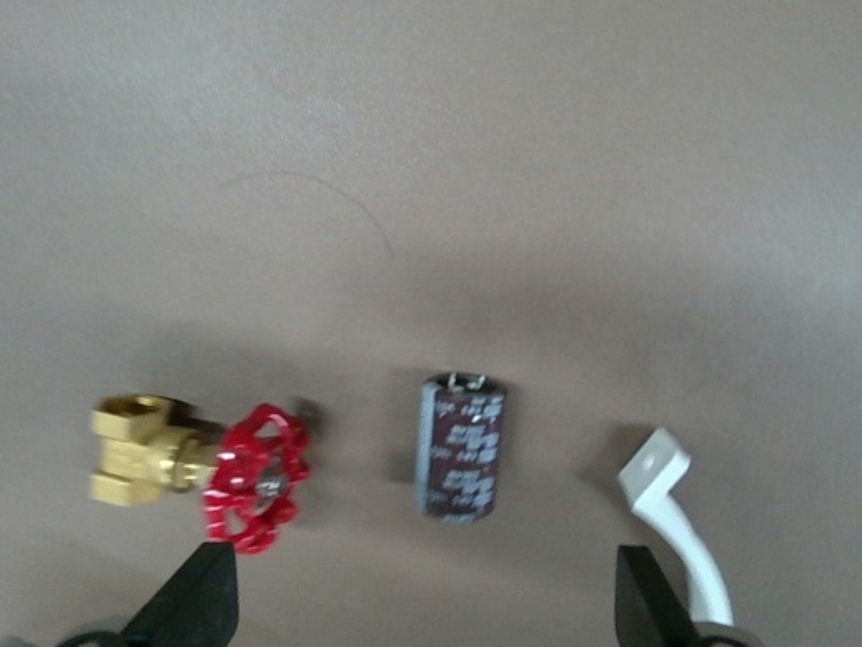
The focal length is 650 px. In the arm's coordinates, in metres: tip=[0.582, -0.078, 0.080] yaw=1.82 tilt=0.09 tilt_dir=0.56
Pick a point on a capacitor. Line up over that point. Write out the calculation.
Capacitor: at (461, 448)
Spot straight below the gripper: (431, 487)
Offset right in the picture ≈ 0.011 m
Offset up in the picture ≈ 0.015 m
Picture right, in the arm's axes = (cos(yaw), sin(yaw)) = (cos(1.82), sin(1.82)) = (-0.247, 0.969)
Picture up, in the arm's axes = (-sin(yaw), cos(yaw)) = (-0.969, -0.247)
Move = offset right × picture right + offset up × picture up = 0.011 × (-0.247, 0.969) + 0.015 × (-0.969, -0.247) = (-0.017, 0.007) m
Goal = tip + move = (0.582, -0.078) + (-0.017, 0.007) = (0.565, -0.071) m
Distance to move = √((-0.017)² + 0.007²) = 0.018 m
Lined up before the move (within 0.02 m)? 0.018 < 0.02, so yes
